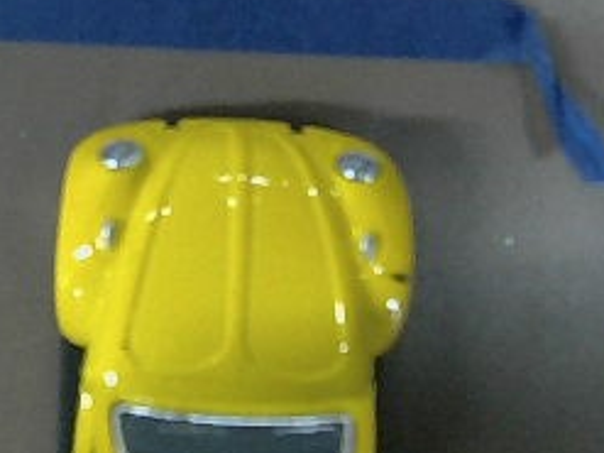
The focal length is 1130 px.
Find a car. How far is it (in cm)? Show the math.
Pixel: (233, 353)
Edges: (74, 430), (377, 430)
Size in the image = 377 − 74 = 303 px
Physical size ≈ 3.8 cm
Depth = focal length × physical size / size in the image = 1130 × 3.8 / 303 = 14.2 cm
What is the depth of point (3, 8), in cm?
16.9
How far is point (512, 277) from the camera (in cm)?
17.3
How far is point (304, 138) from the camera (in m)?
0.15
